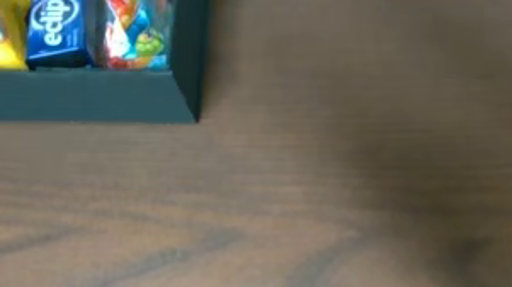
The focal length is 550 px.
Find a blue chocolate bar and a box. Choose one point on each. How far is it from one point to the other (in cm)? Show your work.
Blue chocolate bar: at (60, 46), depth ≈ 33.3 cm
Box: at (79, 94), depth ≈ 33.7 cm
Difference in the image plane ≈ 3.0 cm
Depth difference = 33.7 − 33.3 = 0.4 cm
Straight-line distance = √(difference in the image plane² + depth difference²) = √(3.0² + 0.4²) = 3.0 cm
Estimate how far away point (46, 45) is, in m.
0.33
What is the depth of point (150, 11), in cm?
37.2
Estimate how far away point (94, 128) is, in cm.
38.1
